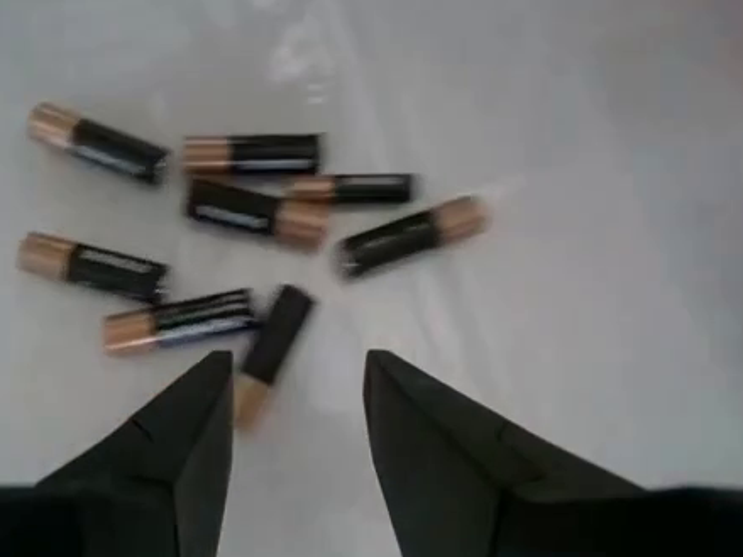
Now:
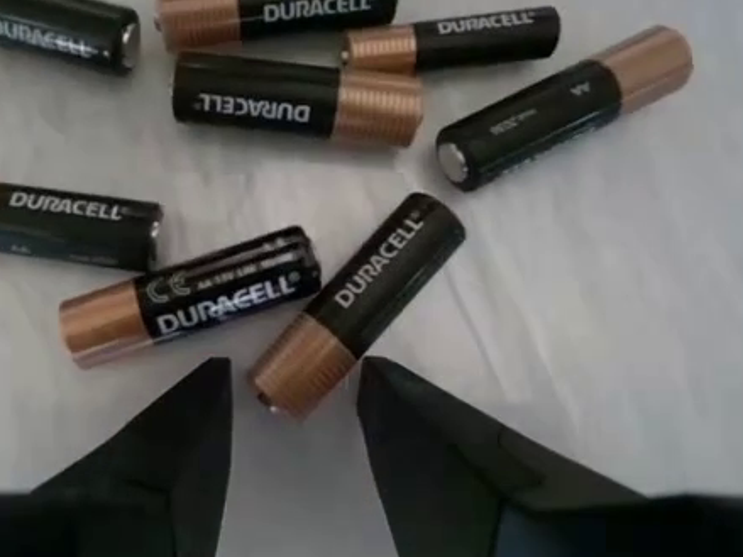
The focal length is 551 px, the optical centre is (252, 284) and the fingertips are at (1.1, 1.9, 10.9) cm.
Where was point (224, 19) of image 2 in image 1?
[221, 161]
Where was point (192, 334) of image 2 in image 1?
[182, 344]
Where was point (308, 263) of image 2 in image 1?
[252, 310]
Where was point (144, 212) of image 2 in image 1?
[160, 270]
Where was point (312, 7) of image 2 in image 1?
[272, 163]
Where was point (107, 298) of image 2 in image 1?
[133, 318]
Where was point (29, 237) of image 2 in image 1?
[91, 277]
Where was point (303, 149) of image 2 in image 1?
[259, 241]
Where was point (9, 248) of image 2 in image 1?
[79, 281]
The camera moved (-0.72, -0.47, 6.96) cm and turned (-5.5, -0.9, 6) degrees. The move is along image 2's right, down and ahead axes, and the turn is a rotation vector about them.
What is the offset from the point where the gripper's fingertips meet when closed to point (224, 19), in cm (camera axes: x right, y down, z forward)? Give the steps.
Match in image 1: (221, 161)
Lens distortion: small
Without the rotation = (221, 161) rotated by (5.5, 0.9, -6) degrees = (213, 108)
Disparity in y = 108 - 19 = 89 px
Pixels from centre = 108 - 284 = -176 px
Depth = (focal length * move down - pixels from centre * move ahead) / disparity = (551 * (-0.47) - (-176) * 6.96) / 89 = (-258.97 - (-1224.96)) / 89 = 965.99 / 89 = 10.9 cm
Right of the camera = (x - centre x) * depth / focal length = (224 - 252) * 10.9 / 551 = -0.6 cm
Down from the camera = (y - centre y) * depth / focal length = (19 - 284) * 10.9 / 551 = -5.2 cm
From the fingertips = (right, down, depth) - fingertips = (-0.6, -5.2, 10.9) - (1.1, 1.9, 10.9) = (-1.7, -7.1, 0.0) cm
Between the fingers? no
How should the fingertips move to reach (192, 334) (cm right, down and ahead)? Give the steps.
Match in image 1: (182, 344)
Lens distortion: small
Without the rotation = (182, 344) rotated by (5.5, 0.9, -6) degrees = (195, 297)
Disparity in y = 297 - 334 = -37 px
Pixels from centre = 297 - 284 = 13 px
Depth = (focal length * move down - pixels from centre * move ahead) / disparity = (551 * (-0.47) - 13 * 6.96) / (-37) = (-258.97 - 90.48) / (-37) = -349.45 / (-37) = 9.4 cm
Right of the camera = (x - centre x) * depth / focal length = (192 - 252) * 9.4 / 551 = -1.0 cm
Down from the camera = (y - centre y) * depth / focal length = (334 - 284) * 9.4 / 551 = 0.9 cm
From the fingertips = (right, down, depth) - fingertips = (-1.0, 0.9, 9.4) - (1.1, 1.9, 10.9) = (-2.1, -1.0, -1.5) cm
Between the fingers? maybe
